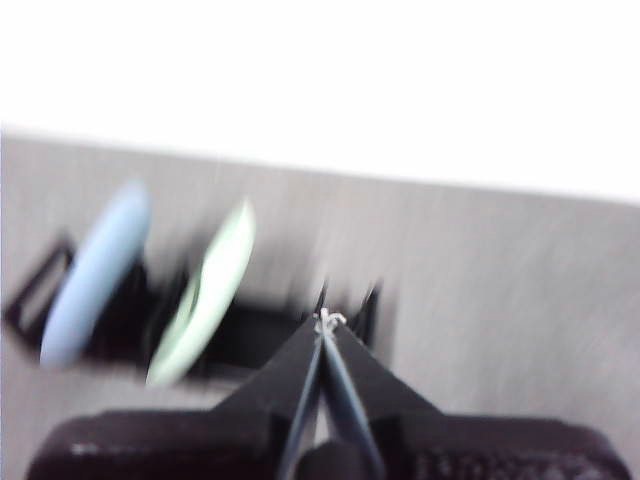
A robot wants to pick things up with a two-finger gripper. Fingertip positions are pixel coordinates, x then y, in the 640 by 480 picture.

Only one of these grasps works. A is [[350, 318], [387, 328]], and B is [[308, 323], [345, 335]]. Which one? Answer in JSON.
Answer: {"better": "A", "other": "misses"}

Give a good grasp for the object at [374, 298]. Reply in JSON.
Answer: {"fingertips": [[353, 321], [384, 326]]}

